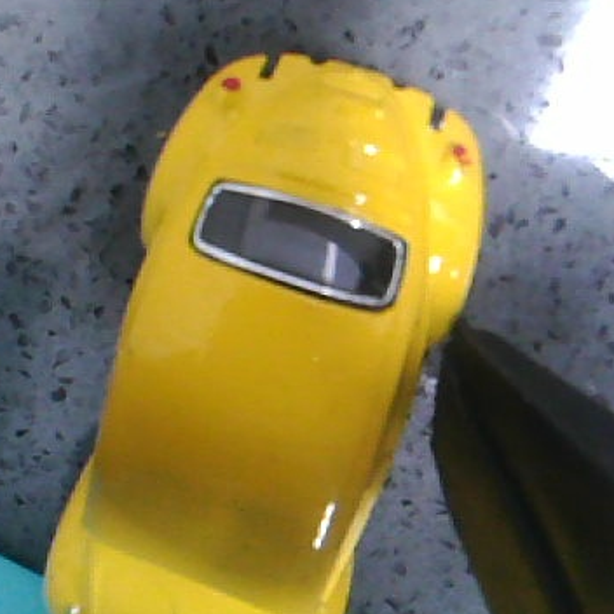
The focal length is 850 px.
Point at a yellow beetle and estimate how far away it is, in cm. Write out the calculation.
Location: (276, 374)
Edges: (122, 330), (410, 408)
Apparent span = √((410 − 122)² + (408 − 330)²) = 298 px
Physical span ≈ 3.8 cm
Distance from the camera = focal length × physical span / apparent span = 850 × 3.8 / 298 = 10.8 cm
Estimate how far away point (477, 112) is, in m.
0.126
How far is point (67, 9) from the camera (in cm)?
13.8
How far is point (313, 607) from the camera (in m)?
0.111
